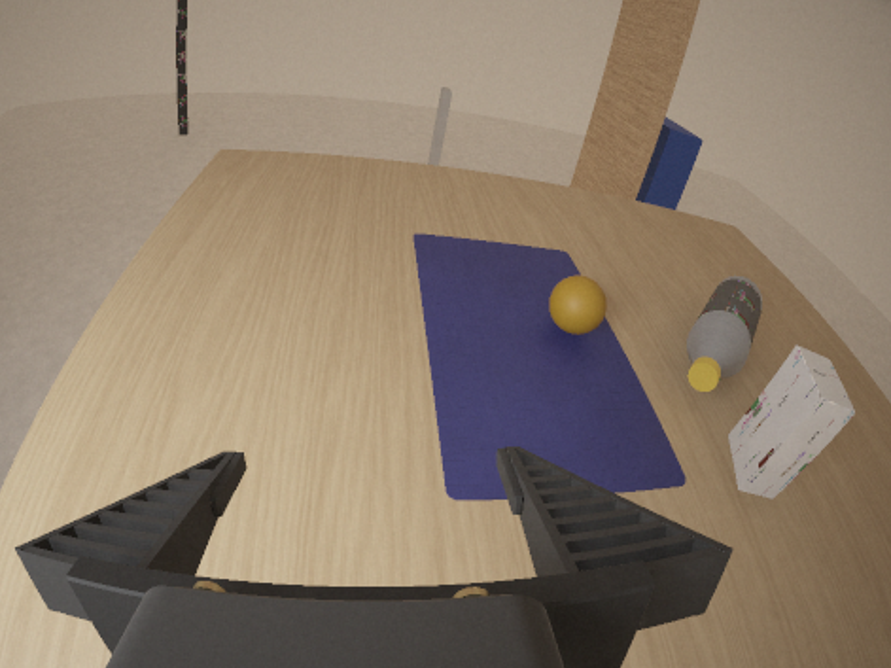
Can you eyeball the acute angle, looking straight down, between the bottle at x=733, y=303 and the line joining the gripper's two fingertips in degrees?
44
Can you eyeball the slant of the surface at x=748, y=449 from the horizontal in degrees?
90
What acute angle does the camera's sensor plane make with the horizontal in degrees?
51
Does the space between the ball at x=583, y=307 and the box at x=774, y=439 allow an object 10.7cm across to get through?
yep
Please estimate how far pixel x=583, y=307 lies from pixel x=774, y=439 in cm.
20.7
